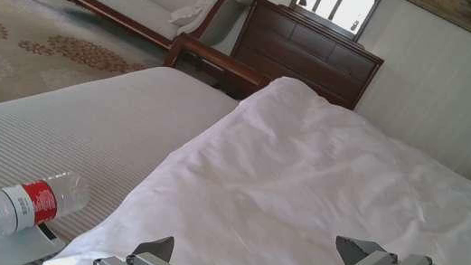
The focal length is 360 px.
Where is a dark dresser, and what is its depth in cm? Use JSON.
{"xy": [280, 43], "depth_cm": 289.4}
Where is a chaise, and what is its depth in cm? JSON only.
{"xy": [159, 7], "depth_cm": 317.0}
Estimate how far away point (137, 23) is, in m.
2.783
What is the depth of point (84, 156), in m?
0.744
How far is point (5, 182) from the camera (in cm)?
59.0
